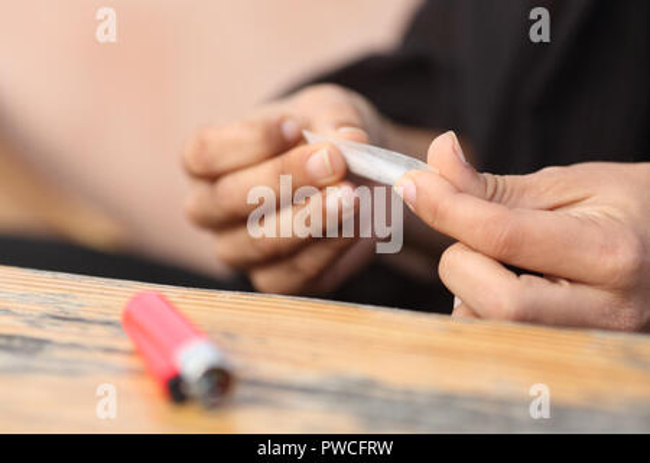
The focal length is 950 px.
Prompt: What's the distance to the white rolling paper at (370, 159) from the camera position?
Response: about 423 millimeters

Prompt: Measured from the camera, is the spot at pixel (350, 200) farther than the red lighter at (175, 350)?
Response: yes

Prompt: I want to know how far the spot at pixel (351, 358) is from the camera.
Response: about 304 millimeters

